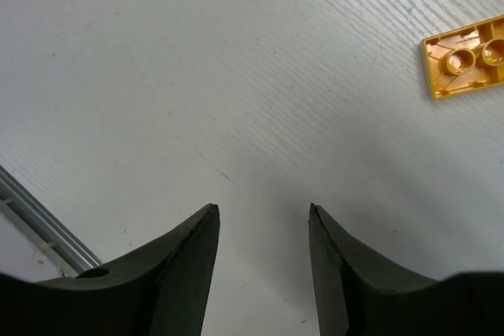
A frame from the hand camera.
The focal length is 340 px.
(1) Under the rule 'ignore the metal rail located at 35,208 unless it is the farther of it and the flat orange lego located at 490,61 from the lens', is the metal rail located at 35,208 ignored?
Solution: No.
(2) With image rows numbered from the top starting at zero, is the row number of the metal rail located at 35,208 larger than that of the flat orange lego located at 490,61?
Solution: Yes.
(3) Tapping the flat orange lego located at 490,61 on its right side as the camera sees it: will that move the flat orange lego located at 490,61 away from the metal rail located at 35,208?
Solution: No.
(4) Horizontally speaking, is the flat orange lego located at 490,61 between the metal rail located at 35,208 and the right edge of the image?
Solution: Yes.
